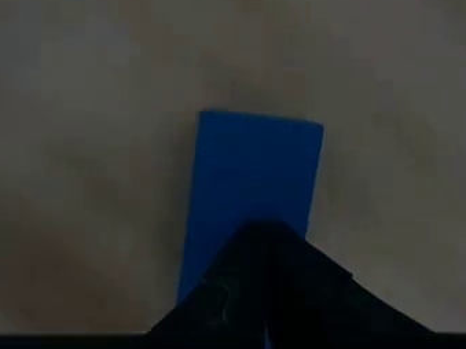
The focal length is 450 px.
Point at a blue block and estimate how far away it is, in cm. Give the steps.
Pixel: (259, 151)
Endpoints: (190, 205), (307, 219)
Size in pixels = √((307 − 190)² + (219 − 205)²) = 118 px
Physical size ≈ 2.6 cm
Depth = focal length × physical size ÷ size in pixels = 450 × 2.6 ÷ 118 = 9.9 cm
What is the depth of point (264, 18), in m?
0.095
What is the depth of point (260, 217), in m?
0.098
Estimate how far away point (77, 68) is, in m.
0.098
